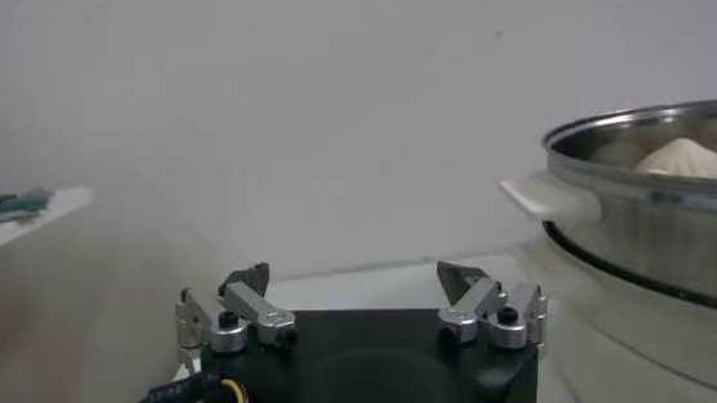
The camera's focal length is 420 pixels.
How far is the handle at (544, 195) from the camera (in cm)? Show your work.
Actual span ≈ 6.3 cm
Opposite edges: (506, 194), (595, 197)
Apparent span = √((595 − 506)² + (197 − 194)²) = 89 px
Distance = focal length × actual span ÷ apparent span = 420 × 6.3 ÷ 89 = 29.7 cm
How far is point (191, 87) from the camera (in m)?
0.617
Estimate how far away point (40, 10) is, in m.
0.600
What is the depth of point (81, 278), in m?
0.699
